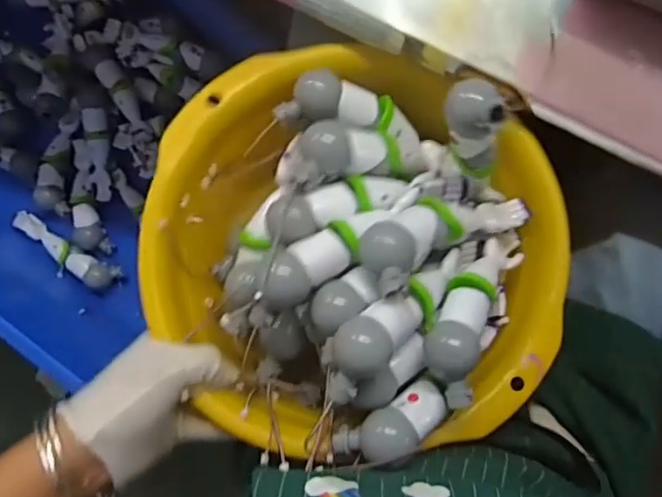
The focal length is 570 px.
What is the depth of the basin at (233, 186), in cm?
40.9
